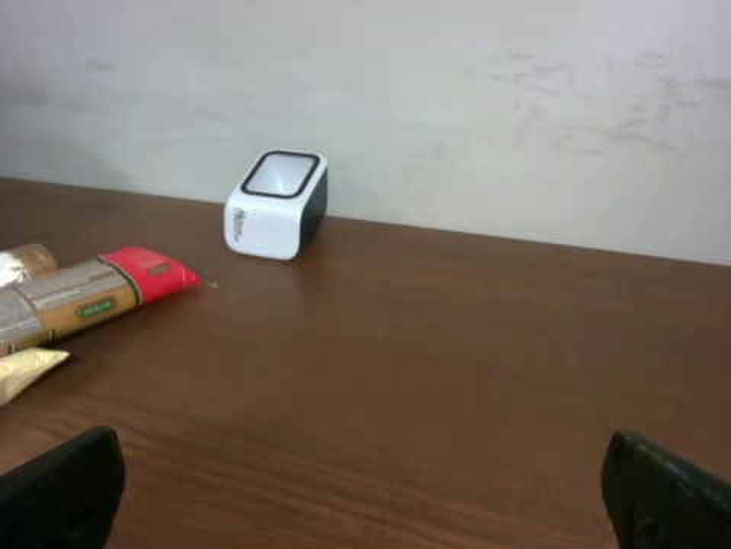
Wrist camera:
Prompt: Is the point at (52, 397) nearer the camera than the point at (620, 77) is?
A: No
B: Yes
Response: B

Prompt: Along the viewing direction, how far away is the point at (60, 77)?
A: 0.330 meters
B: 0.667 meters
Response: B

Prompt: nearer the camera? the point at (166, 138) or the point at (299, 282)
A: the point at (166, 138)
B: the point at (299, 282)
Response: B

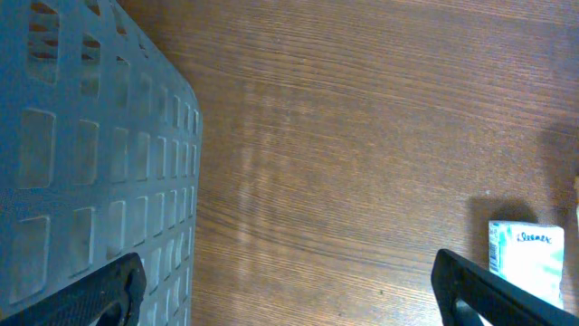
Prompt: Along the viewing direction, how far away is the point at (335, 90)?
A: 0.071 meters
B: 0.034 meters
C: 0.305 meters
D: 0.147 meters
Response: C

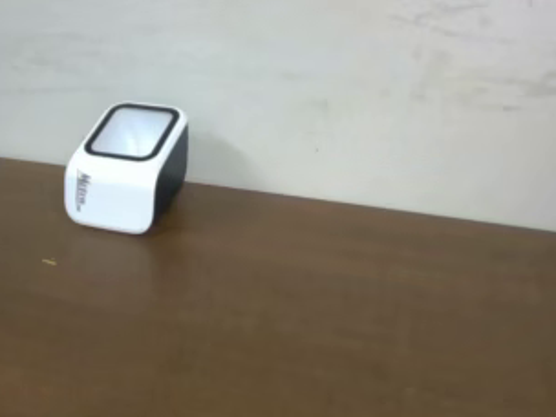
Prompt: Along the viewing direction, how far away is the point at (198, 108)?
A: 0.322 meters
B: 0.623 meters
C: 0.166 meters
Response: B

